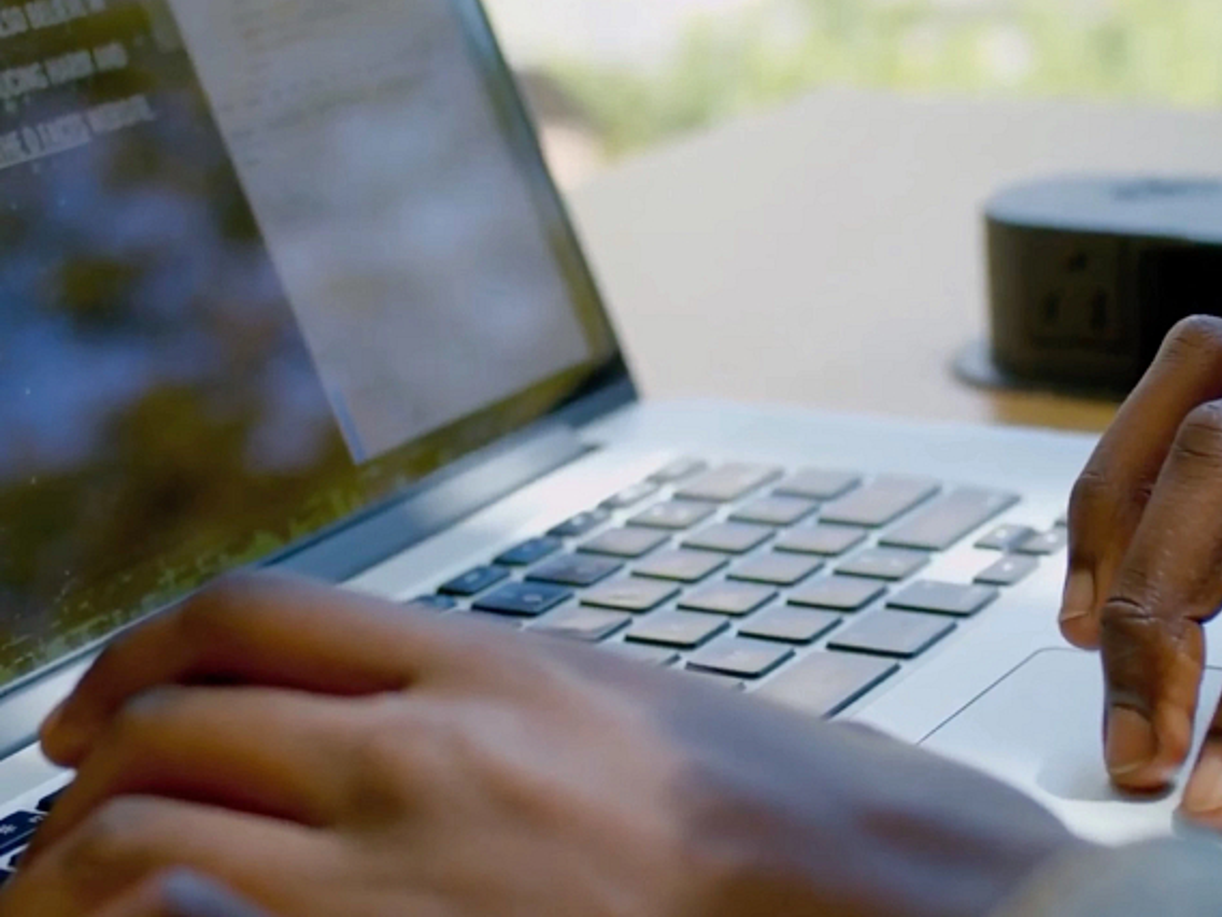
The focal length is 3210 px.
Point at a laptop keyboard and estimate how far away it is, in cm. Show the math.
Position in the image: (762, 575)
Opposite edges: (414, 601), (1066, 543)
Span in the image = √((1066 − 414)² + (601 − 543)²) = 655 px
True span ≈ 12.5 cm
Depth = focal length × true span / span in the image = 3210 × 12.5 / 655 = 61.3 cm
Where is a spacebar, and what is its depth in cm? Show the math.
Position in the image: (827, 683)
Opposite edges: (760, 694), (900, 668)
Span in the image = √((900 − 760)² + (694 − 668)²) = 142 px
True span ≈ 2.5 cm
Depth = focal length × true span / span in the image = 3210 × 2.5 / 142 = 56.5 cm
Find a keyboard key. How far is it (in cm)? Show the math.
Position in the image: (949, 519)
Opposite edges: (883, 543), (1014, 496)
Span in the image = √((1014 − 883)² + (543 − 496)²) = 139 px
True span ≈ 2.8 cm
Depth = focal length × true span / span in the image = 3210 × 2.8 / 139 = 64.7 cm
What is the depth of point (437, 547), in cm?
64.6
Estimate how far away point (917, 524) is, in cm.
63.8
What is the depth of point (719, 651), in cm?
58.1
